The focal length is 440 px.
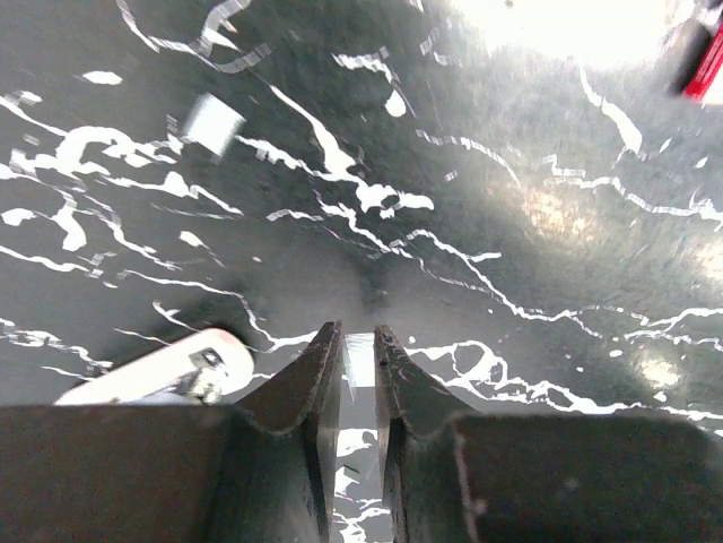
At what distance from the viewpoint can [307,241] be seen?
0.542 ft

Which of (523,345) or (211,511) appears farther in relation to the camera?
(523,345)

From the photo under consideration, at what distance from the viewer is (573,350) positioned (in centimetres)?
18.1

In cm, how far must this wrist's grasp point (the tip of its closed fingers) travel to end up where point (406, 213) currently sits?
4.6

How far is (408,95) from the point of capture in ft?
0.453

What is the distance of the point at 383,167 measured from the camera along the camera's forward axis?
15.0cm

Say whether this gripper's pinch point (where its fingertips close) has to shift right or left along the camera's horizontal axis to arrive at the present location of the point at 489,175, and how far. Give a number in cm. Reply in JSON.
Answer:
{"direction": "right", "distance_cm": 4.5}

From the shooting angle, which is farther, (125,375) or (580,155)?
(125,375)

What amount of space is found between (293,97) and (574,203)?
0.101 m

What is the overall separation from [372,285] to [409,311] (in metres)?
0.019

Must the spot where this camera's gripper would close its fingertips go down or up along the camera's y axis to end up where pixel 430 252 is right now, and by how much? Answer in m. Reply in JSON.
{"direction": "up", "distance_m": 0.028}

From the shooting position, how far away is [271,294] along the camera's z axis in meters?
0.178

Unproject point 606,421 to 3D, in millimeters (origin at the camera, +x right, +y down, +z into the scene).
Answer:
(18, 11, 33)

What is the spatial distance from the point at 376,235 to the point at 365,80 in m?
0.053

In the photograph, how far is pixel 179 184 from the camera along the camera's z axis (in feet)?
0.517

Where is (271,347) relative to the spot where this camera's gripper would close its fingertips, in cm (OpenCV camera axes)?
(-3.8, 1.2, 4.1)

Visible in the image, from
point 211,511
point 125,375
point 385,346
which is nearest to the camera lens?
point 211,511

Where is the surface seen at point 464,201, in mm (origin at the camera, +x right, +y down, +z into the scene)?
(35, -26, 153)

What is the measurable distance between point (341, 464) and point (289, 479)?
0.178 m

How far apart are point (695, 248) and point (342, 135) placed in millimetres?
131

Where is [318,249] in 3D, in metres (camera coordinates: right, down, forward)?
(-0.017, -0.010, 0.167)

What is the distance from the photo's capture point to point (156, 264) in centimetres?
17.5

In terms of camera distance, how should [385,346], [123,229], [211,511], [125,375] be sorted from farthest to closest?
[125,375] > [123,229] > [385,346] > [211,511]

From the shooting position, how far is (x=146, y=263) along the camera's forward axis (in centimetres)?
17.5

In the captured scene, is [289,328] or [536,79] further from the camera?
[289,328]

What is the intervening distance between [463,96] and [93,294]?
165 millimetres

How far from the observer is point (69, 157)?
156mm
